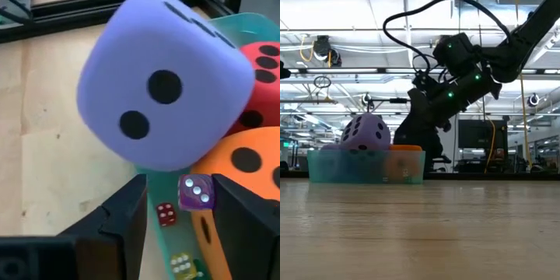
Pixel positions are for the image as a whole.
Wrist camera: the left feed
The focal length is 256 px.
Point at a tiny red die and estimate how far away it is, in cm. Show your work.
Pixel: (166, 213)
Endpoints: (164, 203), (169, 224)
Size in the image = √((169 - 164)² + (224 - 203)²) = 22 px
Real size ≈ 1.7 cm
Distance = focal length × real size / size in the image = 256 × 1.7 / 22 = 19.8 cm
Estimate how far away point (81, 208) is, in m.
0.213
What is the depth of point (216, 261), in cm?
14.8
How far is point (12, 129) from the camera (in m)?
0.273
